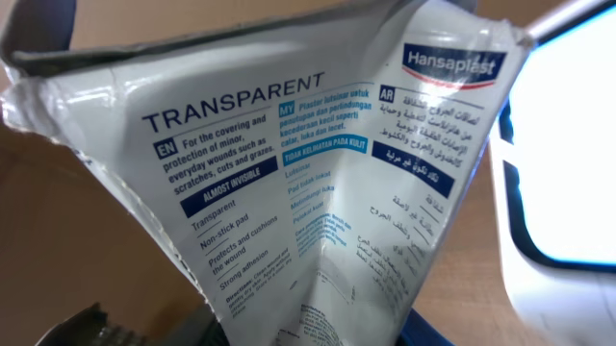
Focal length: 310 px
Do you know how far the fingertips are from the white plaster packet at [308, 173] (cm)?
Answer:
4.0 cm
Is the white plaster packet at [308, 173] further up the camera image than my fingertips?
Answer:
yes
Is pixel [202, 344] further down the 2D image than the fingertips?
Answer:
yes
